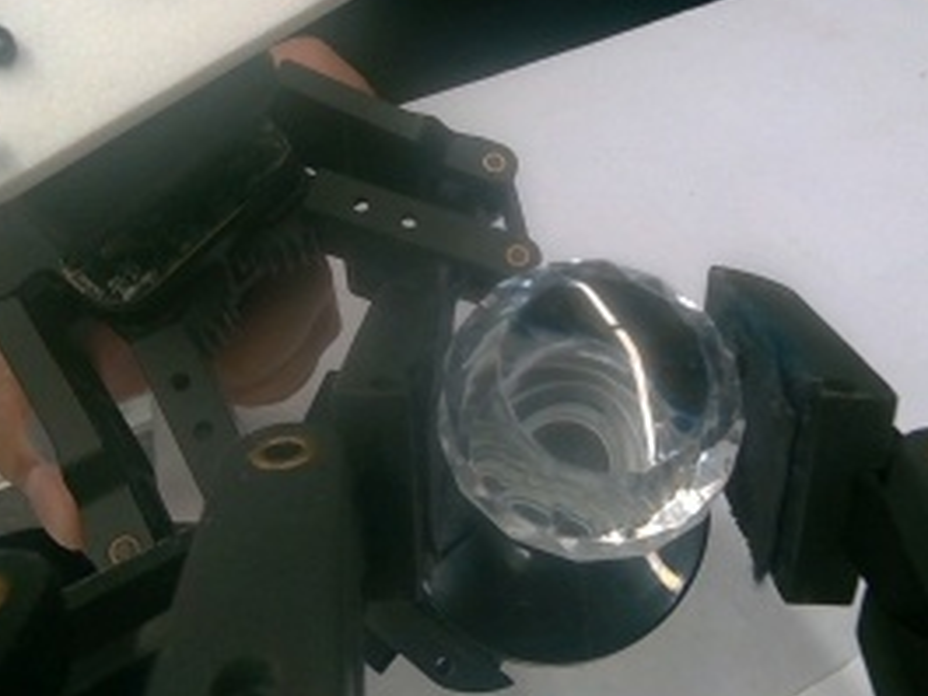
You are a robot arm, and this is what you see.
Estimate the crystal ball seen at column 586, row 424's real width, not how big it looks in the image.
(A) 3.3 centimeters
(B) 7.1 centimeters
A
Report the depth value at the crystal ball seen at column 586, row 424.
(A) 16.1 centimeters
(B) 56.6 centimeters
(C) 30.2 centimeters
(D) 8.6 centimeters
D
